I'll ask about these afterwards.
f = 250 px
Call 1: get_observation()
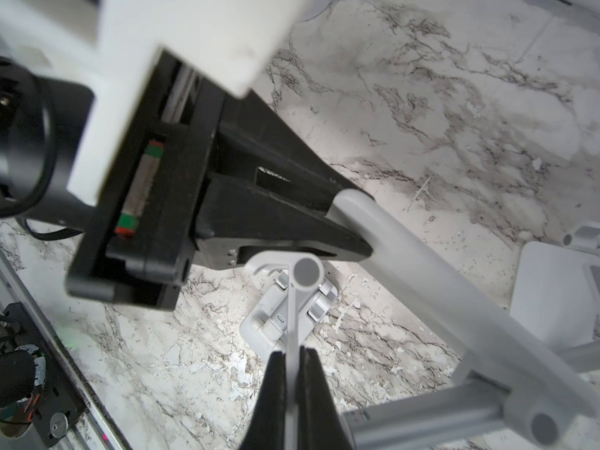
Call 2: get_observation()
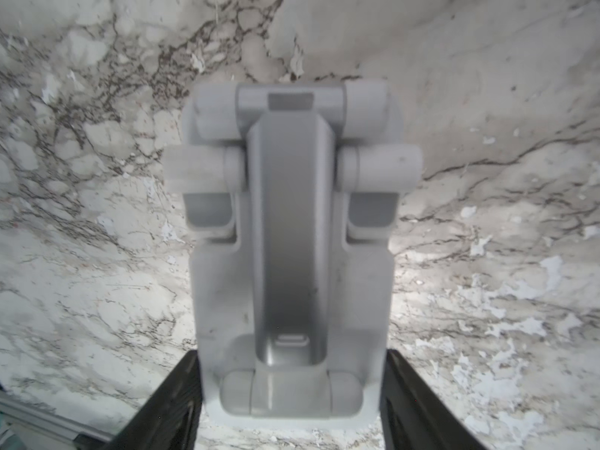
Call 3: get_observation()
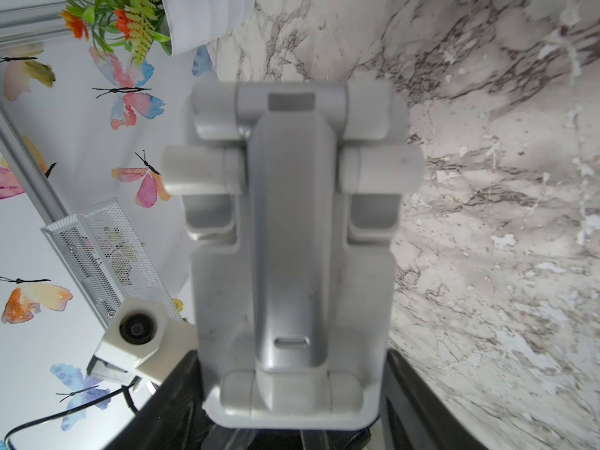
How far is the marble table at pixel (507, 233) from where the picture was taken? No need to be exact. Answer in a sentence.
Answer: The marble table at pixel (507, 233) has a depth from the camera of 188 mm.
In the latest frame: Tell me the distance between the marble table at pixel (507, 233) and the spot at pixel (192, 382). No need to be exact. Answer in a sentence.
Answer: Going straight from the marble table at pixel (507, 233) to the spot at pixel (192, 382) covers 216 mm.
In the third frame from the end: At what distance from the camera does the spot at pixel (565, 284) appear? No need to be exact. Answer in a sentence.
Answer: From the lens, the spot at pixel (565, 284) is about 260 mm away.
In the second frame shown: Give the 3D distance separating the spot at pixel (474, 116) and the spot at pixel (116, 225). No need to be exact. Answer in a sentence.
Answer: The actual distance between the spot at pixel (474, 116) and the spot at pixel (116, 225) is close to 239 mm.
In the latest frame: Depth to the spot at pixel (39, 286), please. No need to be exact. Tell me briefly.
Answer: The depth of the spot at pixel (39, 286) is 477 mm.
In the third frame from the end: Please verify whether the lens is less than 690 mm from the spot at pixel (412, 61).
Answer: yes
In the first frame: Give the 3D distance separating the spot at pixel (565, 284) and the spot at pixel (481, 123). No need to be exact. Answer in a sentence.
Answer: Measured point to point, the spot at pixel (565, 284) and the spot at pixel (481, 123) are 171 mm apart.
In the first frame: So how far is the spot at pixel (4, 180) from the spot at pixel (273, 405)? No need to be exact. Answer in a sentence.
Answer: Measured point to point, the spot at pixel (4, 180) and the spot at pixel (273, 405) are 100 mm apart.
